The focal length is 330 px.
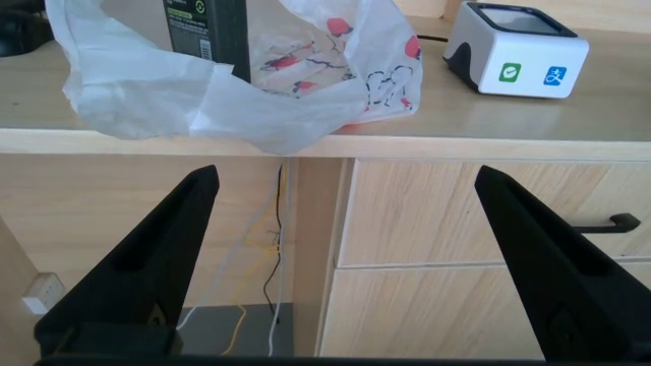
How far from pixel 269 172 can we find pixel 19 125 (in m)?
0.56

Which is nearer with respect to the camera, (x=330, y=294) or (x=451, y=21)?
(x=330, y=294)

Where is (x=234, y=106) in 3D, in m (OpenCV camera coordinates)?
(-0.039, -0.037, 0.146)

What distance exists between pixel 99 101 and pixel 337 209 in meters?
0.21

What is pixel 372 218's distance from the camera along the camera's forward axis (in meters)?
0.30

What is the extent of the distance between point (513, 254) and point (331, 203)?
9.12 inches

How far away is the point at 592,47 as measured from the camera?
0.49m

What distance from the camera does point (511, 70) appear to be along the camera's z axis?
0.31 metres

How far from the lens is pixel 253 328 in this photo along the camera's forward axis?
3.404 ft

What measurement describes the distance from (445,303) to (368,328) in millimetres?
100

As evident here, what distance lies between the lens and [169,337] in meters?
0.06

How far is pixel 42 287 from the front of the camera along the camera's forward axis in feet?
2.94

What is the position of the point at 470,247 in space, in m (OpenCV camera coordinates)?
(0.154, 0.061, 0.344)

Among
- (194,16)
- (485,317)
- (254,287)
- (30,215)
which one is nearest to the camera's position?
(194,16)

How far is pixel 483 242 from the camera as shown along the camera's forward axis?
13.39 inches

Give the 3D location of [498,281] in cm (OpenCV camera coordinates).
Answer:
(20.9, 10.9, 38.9)

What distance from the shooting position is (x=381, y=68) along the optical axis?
0.25 meters

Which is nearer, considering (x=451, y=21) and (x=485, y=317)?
(x=485, y=317)

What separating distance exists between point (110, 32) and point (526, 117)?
0.31m

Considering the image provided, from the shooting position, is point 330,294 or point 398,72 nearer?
point 398,72

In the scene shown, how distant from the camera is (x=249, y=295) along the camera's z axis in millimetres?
1060

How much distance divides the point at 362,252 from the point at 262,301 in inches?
33.88

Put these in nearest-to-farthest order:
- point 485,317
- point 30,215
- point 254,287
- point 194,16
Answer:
point 194,16
point 485,317
point 30,215
point 254,287
